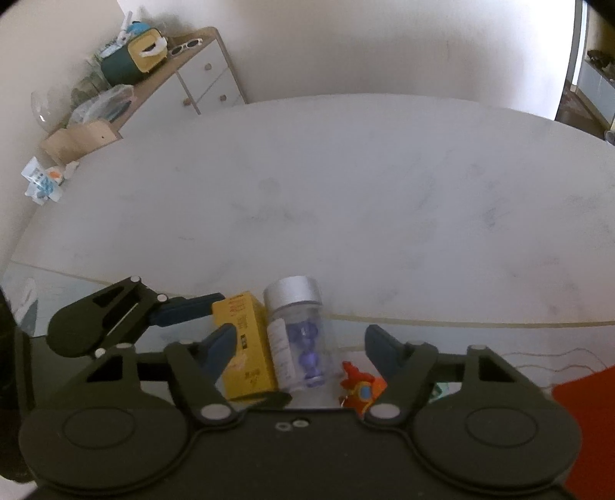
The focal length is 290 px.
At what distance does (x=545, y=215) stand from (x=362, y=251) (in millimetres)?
178

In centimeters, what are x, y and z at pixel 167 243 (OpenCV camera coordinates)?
(-13.7, -2.0, 26.8)

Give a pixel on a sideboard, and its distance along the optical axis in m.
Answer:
[192, 77], 0.649 m

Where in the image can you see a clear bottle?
(300, 339)

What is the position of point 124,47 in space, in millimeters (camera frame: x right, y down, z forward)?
(-479, -579, 490)

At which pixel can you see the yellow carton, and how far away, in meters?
(246, 346), 0.165 meters

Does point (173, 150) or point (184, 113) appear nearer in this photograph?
point (173, 150)

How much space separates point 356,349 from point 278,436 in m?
0.137

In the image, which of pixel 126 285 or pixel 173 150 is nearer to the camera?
pixel 126 285

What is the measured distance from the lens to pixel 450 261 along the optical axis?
191mm

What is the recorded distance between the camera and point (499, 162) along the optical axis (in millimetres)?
220

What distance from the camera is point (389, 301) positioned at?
0.188 metres

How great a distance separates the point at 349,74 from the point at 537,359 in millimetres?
968

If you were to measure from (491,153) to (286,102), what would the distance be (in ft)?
0.863

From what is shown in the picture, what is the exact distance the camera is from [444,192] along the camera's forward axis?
0.719 feet

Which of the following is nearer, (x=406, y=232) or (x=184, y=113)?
(x=406, y=232)

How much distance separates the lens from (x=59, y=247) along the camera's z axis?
340 mm

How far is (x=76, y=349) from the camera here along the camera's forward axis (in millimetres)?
123

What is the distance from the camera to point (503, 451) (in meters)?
0.036

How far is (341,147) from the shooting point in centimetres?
27.2
